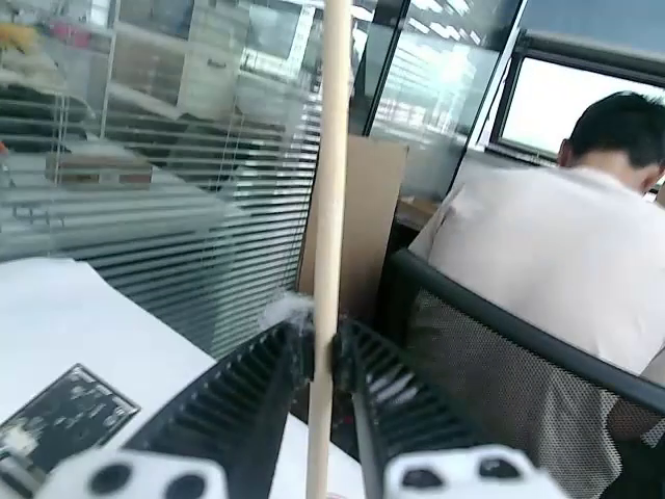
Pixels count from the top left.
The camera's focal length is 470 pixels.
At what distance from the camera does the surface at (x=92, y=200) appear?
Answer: Maybe 82.5 centimetres.
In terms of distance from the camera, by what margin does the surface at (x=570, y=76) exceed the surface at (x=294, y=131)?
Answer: That's about 117.1 centimetres.
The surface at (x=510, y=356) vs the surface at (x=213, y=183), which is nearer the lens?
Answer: The closer one is the surface at (x=510, y=356).
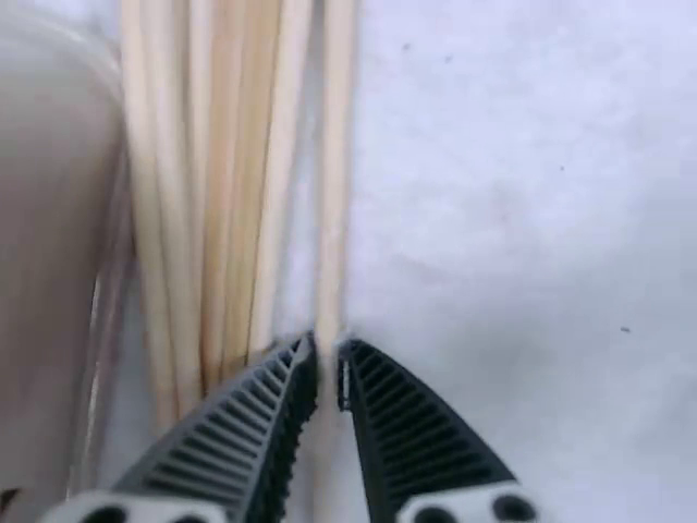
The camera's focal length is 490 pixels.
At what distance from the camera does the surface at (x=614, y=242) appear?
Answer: Maybe 12.0 centimetres.
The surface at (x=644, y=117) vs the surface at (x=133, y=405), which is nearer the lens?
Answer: The closer one is the surface at (x=644, y=117).
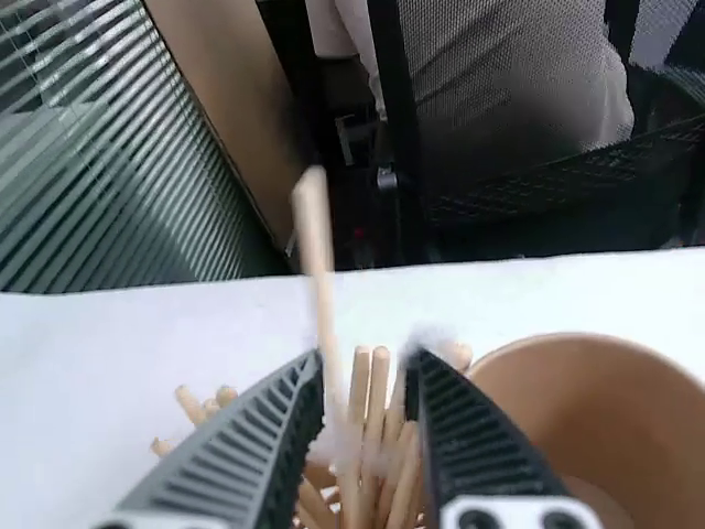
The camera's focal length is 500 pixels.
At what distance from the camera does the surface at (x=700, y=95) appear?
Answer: Maybe 62.9 centimetres.
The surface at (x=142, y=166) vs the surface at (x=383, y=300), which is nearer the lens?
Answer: The closer one is the surface at (x=383, y=300).
